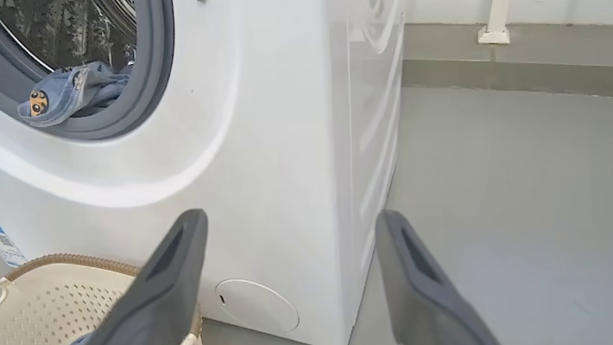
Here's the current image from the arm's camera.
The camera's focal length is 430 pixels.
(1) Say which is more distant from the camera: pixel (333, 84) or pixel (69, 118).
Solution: pixel (69, 118)
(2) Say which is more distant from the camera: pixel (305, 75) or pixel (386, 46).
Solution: pixel (386, 46)
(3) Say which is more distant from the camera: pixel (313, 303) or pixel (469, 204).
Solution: pixel (469, 204)
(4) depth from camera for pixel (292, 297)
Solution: 45.7 centimeters
